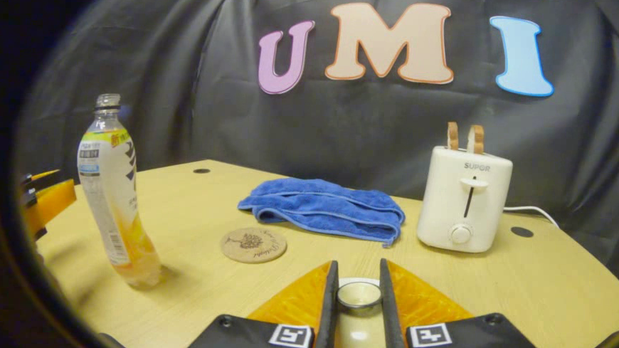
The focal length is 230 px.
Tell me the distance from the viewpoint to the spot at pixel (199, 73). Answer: Its depth is about 109.9 cm.
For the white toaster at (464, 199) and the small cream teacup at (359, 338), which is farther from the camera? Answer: Farther: the white toaster
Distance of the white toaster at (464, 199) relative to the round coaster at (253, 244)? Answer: About 33.5 cm apart.
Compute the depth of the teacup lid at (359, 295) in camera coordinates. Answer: Approximately 11.6 cm.
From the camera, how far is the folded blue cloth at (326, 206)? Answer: The camera is 42.9 cm from the folded blue cloth at (326, 206).
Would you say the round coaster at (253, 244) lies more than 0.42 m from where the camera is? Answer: no
